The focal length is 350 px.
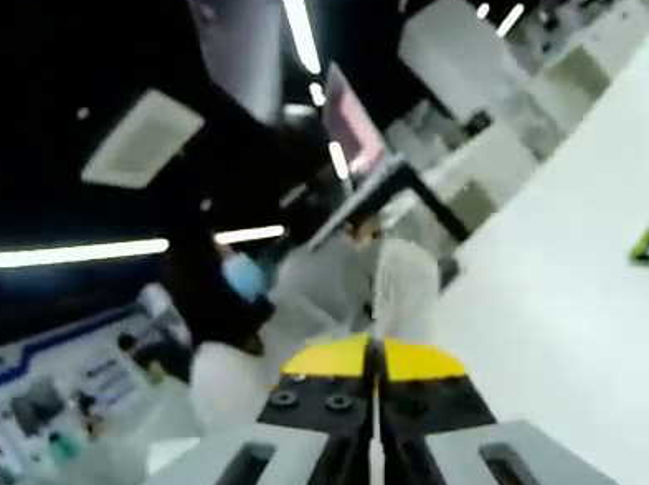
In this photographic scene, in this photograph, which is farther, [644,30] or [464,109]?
[464,109]

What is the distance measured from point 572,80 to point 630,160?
3.184 metres

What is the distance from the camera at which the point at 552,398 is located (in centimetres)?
14.6

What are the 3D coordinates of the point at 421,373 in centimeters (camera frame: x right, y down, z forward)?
(2.5, 3.7, 9.0)

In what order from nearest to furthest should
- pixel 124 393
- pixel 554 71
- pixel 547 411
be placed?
1. pixel 547 411
2. pixel 554 71
3. pixel 124 393

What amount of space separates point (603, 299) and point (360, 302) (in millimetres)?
1477

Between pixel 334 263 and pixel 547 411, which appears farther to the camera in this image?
pixel 334 263

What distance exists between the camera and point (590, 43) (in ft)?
6.071

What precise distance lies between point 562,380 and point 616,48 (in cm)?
290.3

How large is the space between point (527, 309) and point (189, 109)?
119.54 inches

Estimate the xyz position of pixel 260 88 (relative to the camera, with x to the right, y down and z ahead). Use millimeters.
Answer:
(-190, -418, 896)

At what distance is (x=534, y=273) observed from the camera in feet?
0.885

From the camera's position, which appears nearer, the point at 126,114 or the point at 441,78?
the point at 126,114

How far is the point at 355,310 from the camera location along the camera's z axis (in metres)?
1.625

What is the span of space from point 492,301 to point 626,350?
17.7cm

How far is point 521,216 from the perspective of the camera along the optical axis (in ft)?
1.330

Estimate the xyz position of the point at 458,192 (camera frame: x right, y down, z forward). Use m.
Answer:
(0.724, -0.265, 1.796)

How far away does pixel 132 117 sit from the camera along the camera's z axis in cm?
224.1

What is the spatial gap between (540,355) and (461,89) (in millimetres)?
4585

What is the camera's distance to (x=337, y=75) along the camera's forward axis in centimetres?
68.5

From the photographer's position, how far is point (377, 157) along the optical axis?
0.740m

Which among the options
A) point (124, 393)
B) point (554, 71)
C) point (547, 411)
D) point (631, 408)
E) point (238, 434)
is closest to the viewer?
point (238, 434)

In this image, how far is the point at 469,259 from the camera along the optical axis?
0.442 m
